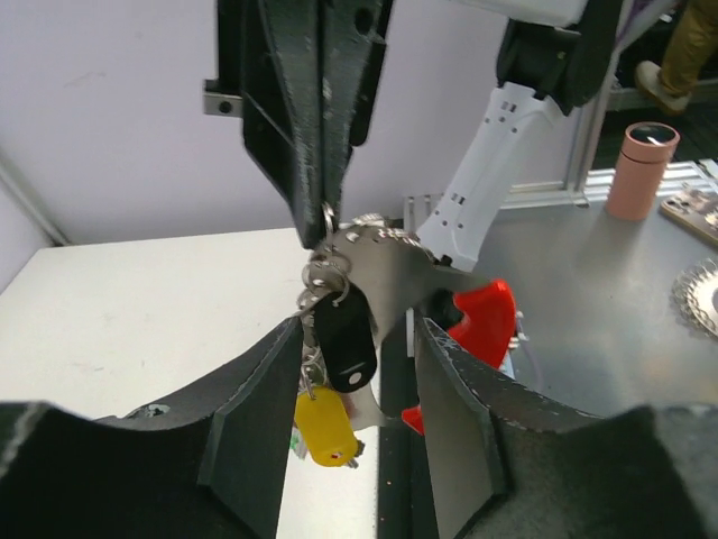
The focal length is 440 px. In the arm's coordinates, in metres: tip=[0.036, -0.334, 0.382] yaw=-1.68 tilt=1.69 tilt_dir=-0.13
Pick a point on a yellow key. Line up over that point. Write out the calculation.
Yellow key: at (320, 416)
Going straight down, the gripper lands at: (370, 378)
Gap right in the picture ≈ -0.022 m
Gap up in the picture ≈ -0.007 m
Picture right, in the arm's axes = (cos(yaw), sin(yaw)) = (cos(-1.68), sin(-1.68)) = (-0.109, -0.994)
Picture up, in the arm's axes = (-sin(yaw), cos(yaw)) = (0.994, -0.109)
Move = gap right × picture right + gap up × picture up = -0.022 × (-0.109, -0.994) + (-0.007) × (0.994, -0.109) = (-0.005, 0.023) m
New position = tip + move = (0.036, -0.334) + (-0.005, 0.023) = (0.031, -0.311) m
Length of the move = √((-0.005)² + 0.023²) = 0.024 m
Lined up already (within 0.02 m)? 0.024 ≥ 0.02, so no
